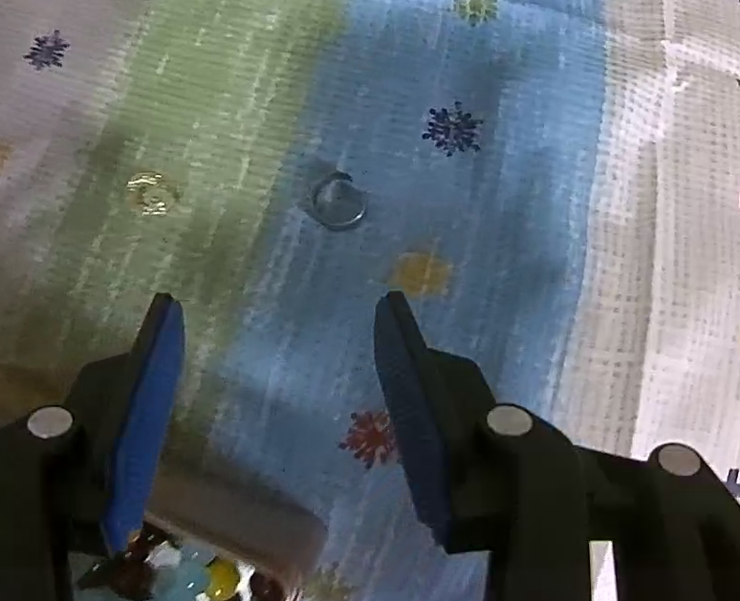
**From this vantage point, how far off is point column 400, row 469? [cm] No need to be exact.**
It's roughly 20 centimetres from the lens.

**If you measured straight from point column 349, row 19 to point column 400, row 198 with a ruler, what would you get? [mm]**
approx 83 millimetres

